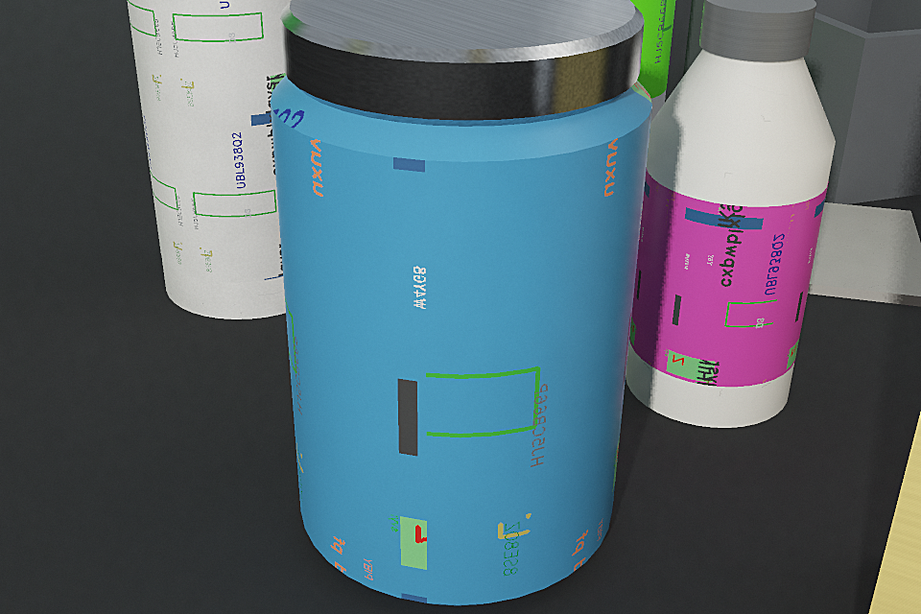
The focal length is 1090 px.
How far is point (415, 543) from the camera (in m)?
0.25
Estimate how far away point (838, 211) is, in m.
0.47
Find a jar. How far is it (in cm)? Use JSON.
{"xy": [459, 282], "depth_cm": 21.8}
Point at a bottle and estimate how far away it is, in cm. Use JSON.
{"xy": [730, 220], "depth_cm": 30.3}
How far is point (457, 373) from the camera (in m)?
0.23
